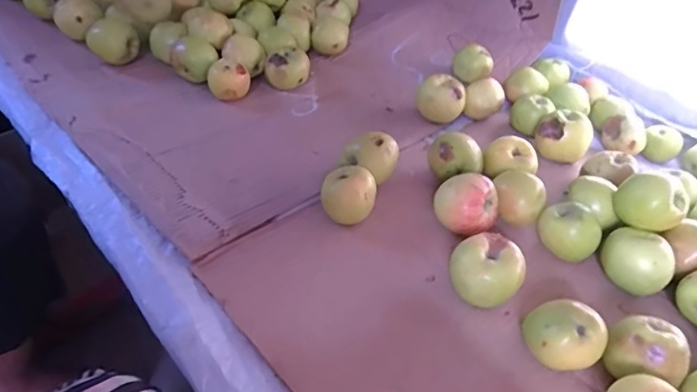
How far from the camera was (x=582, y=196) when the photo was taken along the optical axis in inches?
22.67

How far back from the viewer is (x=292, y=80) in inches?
29.96

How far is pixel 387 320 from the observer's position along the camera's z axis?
48.5 cm

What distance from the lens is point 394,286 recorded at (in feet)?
1.673

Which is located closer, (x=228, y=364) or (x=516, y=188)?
(x=228, y=364)

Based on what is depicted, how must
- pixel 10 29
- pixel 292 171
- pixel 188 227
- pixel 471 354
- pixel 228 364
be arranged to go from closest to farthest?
pixel 228 364, pixel 471 354, pixel 188 227, pixel 292 171, pixel 10 29

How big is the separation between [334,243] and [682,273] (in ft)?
1.177

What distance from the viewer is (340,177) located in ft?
1.792

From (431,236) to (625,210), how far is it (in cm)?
20.3

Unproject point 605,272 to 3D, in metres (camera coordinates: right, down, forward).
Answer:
(0.271, 0.081, 0.533)

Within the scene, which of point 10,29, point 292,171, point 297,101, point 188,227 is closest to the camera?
point 188,227

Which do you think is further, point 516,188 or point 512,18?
point 512,18

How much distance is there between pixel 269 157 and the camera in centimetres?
62.6

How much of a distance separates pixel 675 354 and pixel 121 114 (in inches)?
26.08

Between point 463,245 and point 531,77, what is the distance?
0.425 m

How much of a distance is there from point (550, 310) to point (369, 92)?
0.459 m

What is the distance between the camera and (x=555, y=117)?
0.667 meters

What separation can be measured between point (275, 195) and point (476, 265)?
9.28 inches

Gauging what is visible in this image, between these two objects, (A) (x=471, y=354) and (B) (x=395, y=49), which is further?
(B) (x=395, y=49)

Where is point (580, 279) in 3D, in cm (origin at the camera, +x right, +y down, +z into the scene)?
(24.4, 8.8, 52.9)

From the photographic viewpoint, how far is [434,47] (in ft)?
3.029

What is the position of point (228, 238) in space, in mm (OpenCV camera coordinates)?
(-123, 44, 518)

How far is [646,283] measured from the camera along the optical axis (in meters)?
0.504
